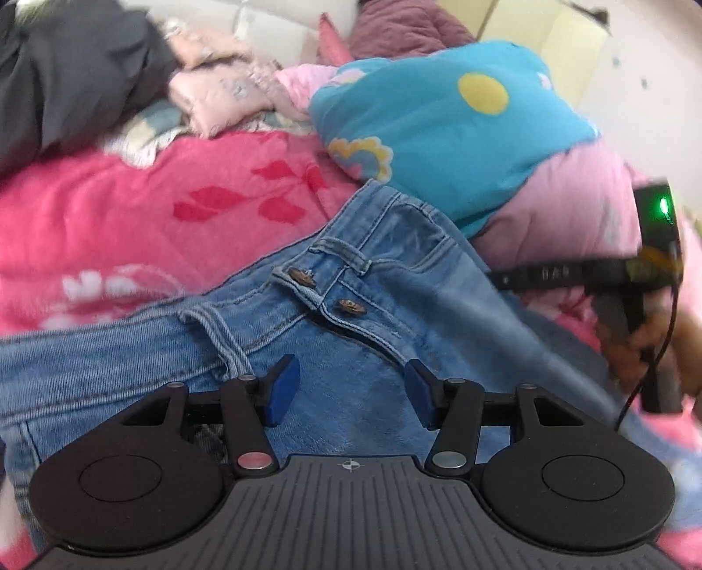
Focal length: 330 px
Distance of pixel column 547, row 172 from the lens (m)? Roughly 0.277 m
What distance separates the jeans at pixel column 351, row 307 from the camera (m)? Roughly 0.196 m
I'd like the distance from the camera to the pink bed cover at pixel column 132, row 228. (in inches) Roughly 7.5 in
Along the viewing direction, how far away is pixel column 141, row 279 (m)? Roughly 0.150 m
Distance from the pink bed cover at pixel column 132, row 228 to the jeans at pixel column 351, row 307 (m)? Roughly 0.162 m
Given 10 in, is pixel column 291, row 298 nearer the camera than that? Yes
